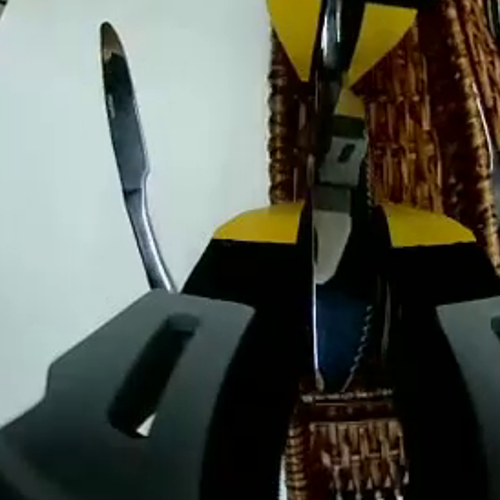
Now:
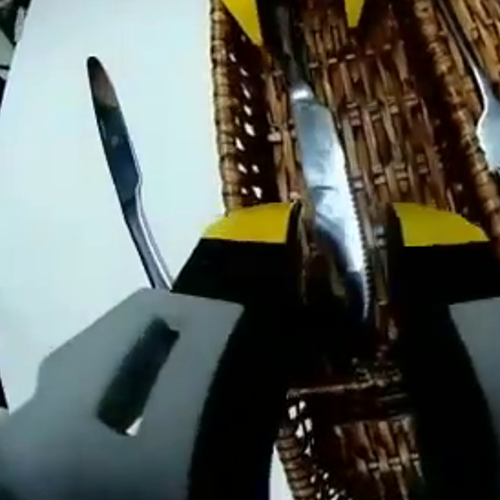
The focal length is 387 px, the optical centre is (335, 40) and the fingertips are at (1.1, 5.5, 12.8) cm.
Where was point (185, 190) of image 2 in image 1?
[195, 191]
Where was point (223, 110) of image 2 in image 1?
[278, 139]
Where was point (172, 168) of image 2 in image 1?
[181, 165]
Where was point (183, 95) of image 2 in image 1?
[205, 92]
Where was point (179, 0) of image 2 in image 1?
out of view
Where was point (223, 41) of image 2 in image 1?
[282, 68]
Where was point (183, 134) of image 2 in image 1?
[197, 132]
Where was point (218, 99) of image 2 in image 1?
[274, 126]
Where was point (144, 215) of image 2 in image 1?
[148, 208]
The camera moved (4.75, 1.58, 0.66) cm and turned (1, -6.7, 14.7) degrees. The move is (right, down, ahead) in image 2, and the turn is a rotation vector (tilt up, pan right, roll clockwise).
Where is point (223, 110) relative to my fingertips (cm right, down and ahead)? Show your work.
In image 1: (278, 139)
Lens distortion: small
Corrected for the turn = (278, 139) rotated by (-1, 6.7, -14.7) degrees = (351, 151)
Shift in x = 351 − 223 = 128 px
Pixels from centre = 351 − 335 = 16 px
Depth = (focal length × move right − pixels from centre × move ahead) ÷ shift = (387 × 4.75 − 16 × 0.66) ÷ 128 = (1838.25 − 10.56) ÷ 128 = 1827.69 ÷ 128 = 14.3 cm
Right of the camera ≈ -4.3 cm
Down from the camera ≈ 2.7 cm
From the fingertips = (right, down, depth) − fingertips = (-4.3, 2.7, 14.3) − (1.1, 5.5, 12.8) = (-5.4, -2.8, 1.5) cm
Would closing now pinch that exact spot? no
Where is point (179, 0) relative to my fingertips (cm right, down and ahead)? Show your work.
In image 1: out of view, so can't triangulate
Depth ≈ 24.5 cm
Right of the camera ≈ -10.5 cm
Down from the camera ≈ -2.7 cm
From the fingertips = (right, down, depth) − fingertips = (-10.5, -2.7, 24.5) − (1.1, 5.5, 12.8) = (-11.6, -8.2, 11.7) cm
Would closing now pinch that exact spot? no
